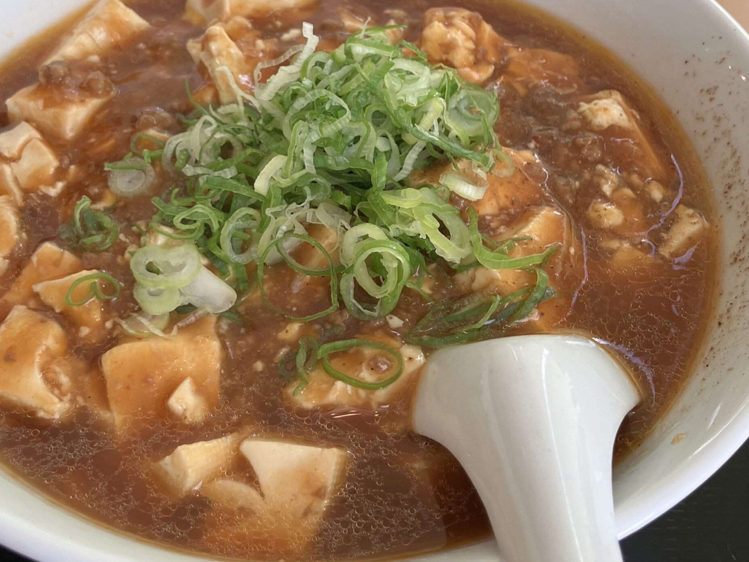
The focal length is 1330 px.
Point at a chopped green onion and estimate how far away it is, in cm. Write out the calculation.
Location: (328, 181)
Opposite edges: (74, 215), (515, 169)
Span in the image = sqrt((515 - 74)^2 + (215 - 169)^2) = 443 px
Actual span ≈ 8.8 cm
Distance = focal length * actual span / span in the image = 1330 * 8.8 / 443 = 26.4 cm
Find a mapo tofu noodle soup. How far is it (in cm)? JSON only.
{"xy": [288, 250], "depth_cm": 26.4}
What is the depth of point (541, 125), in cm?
29.5
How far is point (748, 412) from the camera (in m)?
0.219
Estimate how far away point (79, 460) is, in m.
0.242
